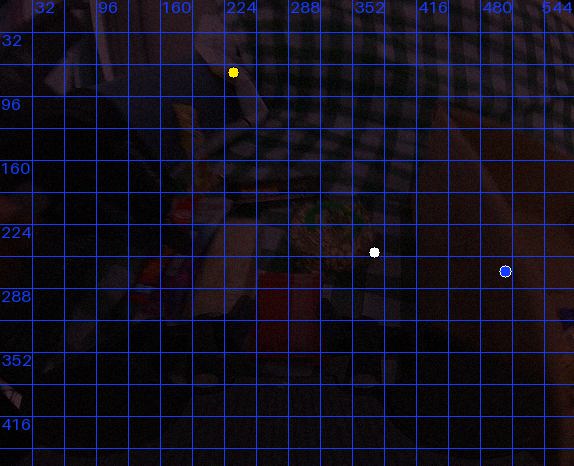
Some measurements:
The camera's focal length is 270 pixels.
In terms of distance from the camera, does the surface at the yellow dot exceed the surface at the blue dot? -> Yes.
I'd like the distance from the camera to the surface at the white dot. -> 26.1 cm.
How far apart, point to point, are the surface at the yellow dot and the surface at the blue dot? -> 43.7 cm.
